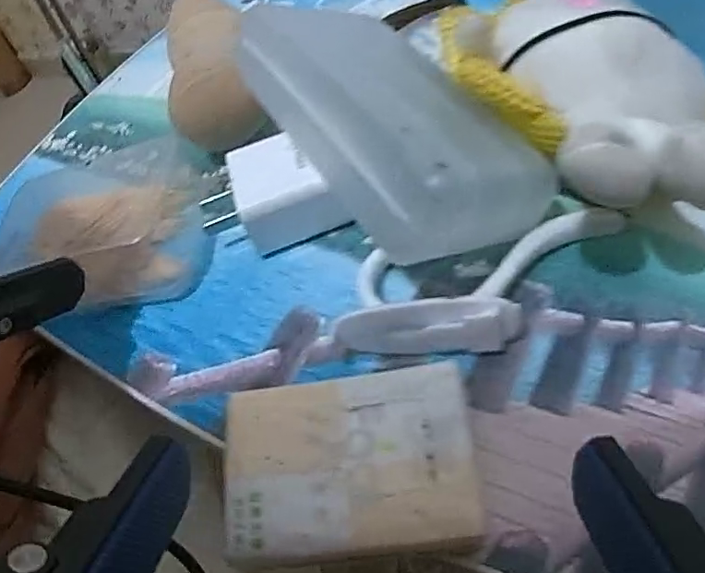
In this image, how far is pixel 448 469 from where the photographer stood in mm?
139

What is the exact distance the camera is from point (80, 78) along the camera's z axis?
1.191 meters

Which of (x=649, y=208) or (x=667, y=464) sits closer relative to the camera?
(x=667, y=464)

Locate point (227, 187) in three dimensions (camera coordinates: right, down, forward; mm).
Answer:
(-52, -41, 231)

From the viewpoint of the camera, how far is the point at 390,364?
16.7cm

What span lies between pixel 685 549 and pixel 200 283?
0.578 feet

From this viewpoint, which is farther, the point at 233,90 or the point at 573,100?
the point at 233,90

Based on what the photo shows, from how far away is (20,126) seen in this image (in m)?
1.483

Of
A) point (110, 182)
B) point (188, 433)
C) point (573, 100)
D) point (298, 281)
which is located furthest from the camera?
point (110, 182)

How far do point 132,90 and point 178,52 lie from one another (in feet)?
0.313

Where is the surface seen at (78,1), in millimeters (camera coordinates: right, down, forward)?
(-749, -765, 1264)

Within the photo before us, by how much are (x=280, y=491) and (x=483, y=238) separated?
91 mm

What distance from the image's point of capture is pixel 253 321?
0.187m

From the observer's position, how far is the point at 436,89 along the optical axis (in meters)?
0.170

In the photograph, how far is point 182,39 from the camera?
0.239 m

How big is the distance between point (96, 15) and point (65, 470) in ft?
4.847

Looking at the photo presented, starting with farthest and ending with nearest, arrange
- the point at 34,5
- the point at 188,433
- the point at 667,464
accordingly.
the point at 34,5
the point at 188,433
the point at 667,464

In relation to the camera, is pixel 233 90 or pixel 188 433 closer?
pixel 188 433

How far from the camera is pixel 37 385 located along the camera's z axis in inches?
8.00

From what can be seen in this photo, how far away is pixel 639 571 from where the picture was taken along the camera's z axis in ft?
0.238

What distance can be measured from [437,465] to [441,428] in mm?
10

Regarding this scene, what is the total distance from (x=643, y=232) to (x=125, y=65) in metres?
0.326

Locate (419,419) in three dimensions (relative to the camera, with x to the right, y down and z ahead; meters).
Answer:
(0.018, 0.035, 0.147)
